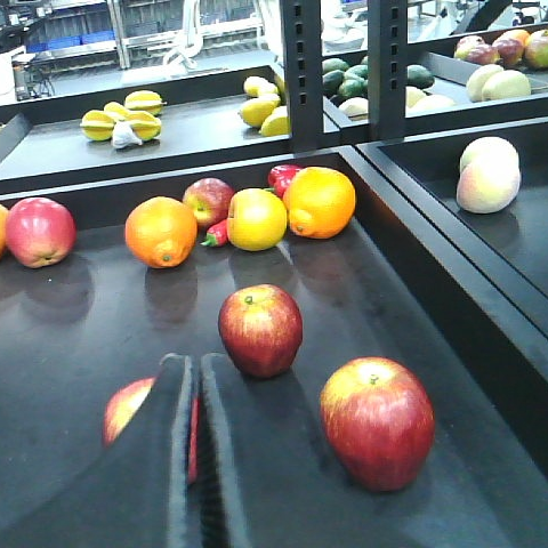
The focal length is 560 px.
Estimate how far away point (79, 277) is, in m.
0.770
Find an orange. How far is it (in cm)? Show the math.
Pixel: (160, 228)
Opposite edges: (125, 232), (196, 232)
Apparent size = 196 - 125 = 71 px
Real size ≈ 9.4 cm
Depth = focal length · real size / apparent size = 560 · 9.4 / 71 = 74.1 cm
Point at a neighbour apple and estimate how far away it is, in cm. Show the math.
Pixel: (259, 316)
Opposite edges: (260, 284), (260, 377)
Apparent size = 377 - 284 = 93 px
Real size ≈ 8.3 cm
Depth = focal length · real size / apparent size = 560 · 8.3 / 93 = 50.0 cm
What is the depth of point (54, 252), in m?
0.791
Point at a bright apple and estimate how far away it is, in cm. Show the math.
Pixel: (376, 410)
Opposite edges: (334, 449), (426, 394)
Apparent size = √((426 - 334)² + (449 - 394)²) = 107 px
Real size ≈ 7.2 cm
Depth = focal length · real size / apparent size = 560 · 7.2 / 107 = 37.7 cm
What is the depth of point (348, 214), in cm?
73.7
